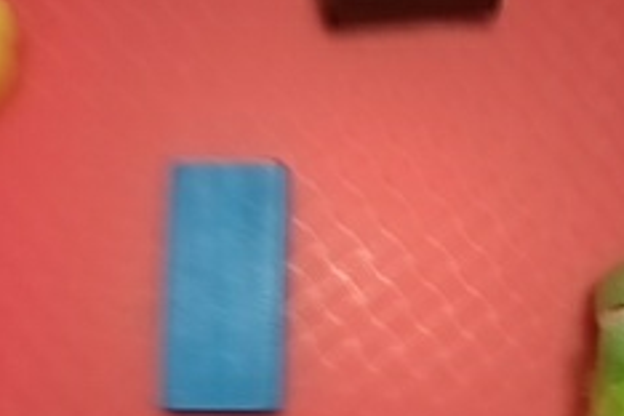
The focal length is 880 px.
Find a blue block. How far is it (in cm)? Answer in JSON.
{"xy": [222, 350], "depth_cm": 21.8}
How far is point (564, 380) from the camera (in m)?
0.23
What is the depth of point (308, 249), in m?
0.23
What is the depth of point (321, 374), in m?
0.23
